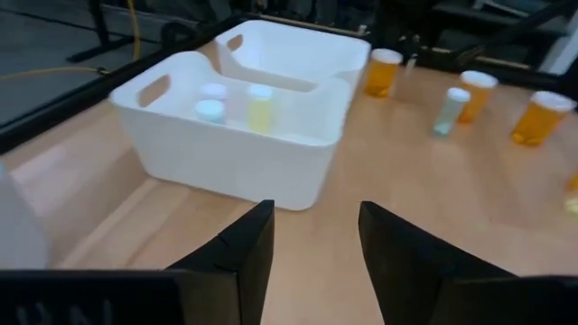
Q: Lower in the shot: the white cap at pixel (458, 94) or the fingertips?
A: the fingertips
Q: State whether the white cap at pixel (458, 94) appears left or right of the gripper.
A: right
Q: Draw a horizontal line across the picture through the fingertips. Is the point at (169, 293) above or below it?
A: below
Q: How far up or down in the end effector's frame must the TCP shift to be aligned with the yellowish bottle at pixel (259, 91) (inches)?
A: up: 0.9 inches
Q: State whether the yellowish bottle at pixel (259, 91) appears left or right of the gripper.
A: left
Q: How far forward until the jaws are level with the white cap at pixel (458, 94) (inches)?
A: approx. 11.3 inches
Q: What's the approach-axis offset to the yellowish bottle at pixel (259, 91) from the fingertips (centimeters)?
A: approx. 22.4 centimeters
